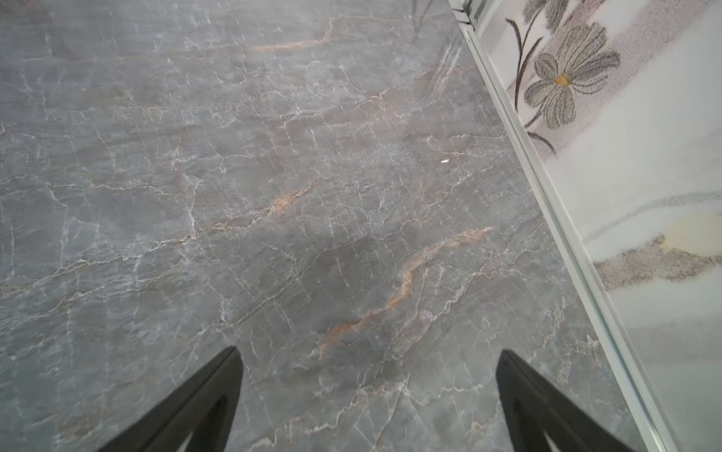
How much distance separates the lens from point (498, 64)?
0.410 metres

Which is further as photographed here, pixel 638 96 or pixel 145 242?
pixel 638 96

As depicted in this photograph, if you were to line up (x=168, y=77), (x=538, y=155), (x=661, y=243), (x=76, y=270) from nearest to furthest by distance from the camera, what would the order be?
(x=76, y=270)
(x=168, y=77)
(x=661, y=243)
(x=538, y=155)

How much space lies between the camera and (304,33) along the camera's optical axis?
28.7 cm

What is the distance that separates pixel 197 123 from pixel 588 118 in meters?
0.414

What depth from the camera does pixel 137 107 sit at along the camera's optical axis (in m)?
0.207

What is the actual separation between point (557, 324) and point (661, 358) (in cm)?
12.8

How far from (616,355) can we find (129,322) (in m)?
0.365

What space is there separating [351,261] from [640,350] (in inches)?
11.99

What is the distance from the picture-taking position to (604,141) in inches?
11.23

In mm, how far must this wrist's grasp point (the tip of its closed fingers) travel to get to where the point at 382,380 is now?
86

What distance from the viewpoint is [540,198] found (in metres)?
0.277

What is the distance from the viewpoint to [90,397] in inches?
5.29

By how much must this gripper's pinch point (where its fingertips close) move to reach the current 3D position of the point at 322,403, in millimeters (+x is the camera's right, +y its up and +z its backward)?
(-27, -53, -59)

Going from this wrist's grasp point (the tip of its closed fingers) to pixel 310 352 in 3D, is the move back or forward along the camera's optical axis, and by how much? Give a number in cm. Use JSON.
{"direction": "forward", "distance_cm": 6.8}

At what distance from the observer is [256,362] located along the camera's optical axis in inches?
6.12

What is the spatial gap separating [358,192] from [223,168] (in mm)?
110

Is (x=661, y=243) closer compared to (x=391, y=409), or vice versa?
(x=391, y=409)

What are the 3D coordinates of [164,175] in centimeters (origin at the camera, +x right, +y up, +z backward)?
(-15.1, 3.0, -19.0)

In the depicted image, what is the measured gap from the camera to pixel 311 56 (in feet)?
0.904

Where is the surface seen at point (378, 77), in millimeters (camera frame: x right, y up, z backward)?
(13, 147, -284)

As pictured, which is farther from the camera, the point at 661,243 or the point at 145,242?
the point at 661,243

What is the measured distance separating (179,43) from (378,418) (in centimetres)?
34.1

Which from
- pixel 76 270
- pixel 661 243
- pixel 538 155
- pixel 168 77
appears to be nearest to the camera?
pixel 76 270

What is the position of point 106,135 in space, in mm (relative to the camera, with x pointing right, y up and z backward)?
(-198, 59, -193)

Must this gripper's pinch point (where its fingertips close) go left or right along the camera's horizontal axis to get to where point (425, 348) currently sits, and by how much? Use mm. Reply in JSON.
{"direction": "right", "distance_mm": 41}

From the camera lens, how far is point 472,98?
0.306 m
